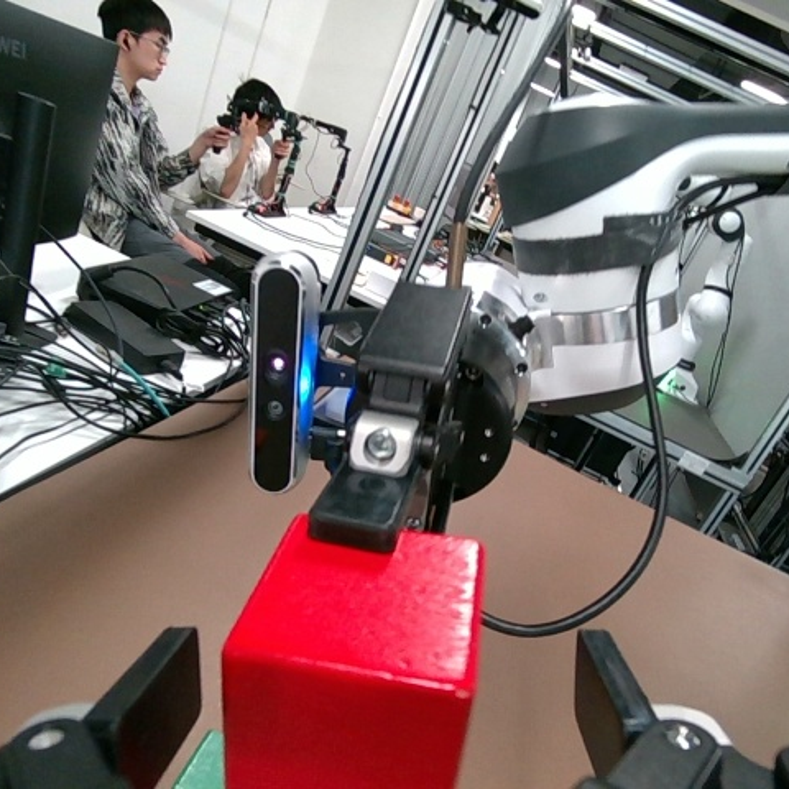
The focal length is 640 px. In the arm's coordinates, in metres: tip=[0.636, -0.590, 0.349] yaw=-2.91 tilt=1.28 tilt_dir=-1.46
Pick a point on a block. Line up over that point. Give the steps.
Block: at (352, 666)
Spot straight below the gripper: (390, 642)
Gap right in the picture ≈ -0.012 m
Gap up in the picture ≈ -0.023 m
Picture right, in the arm's axes = (cos(yaw), sin(yaw)) = (cos(-2.91), sin(-2.91)) = (-0.973, -0.230)
Picture up, in the arm's axes = (-sin(yaw), cos(yaw)) = (0.230, -0.973)
Move = gap right · picture right + gap up · picture up = -0.012 · (-0.973, -0.230) + (-0.023) · (0.230, -0.973) = (0.006, 0.025) m
New position = tip + move = (0.636, -0.590) + (0.006, 0.025) = (0.642, -0.565) m
Length of the move = √(0.006² + 0.025²) = 0.026 m
Lined up before moving (within 0.02 m)? 0.026 ≥ 0.02, so no
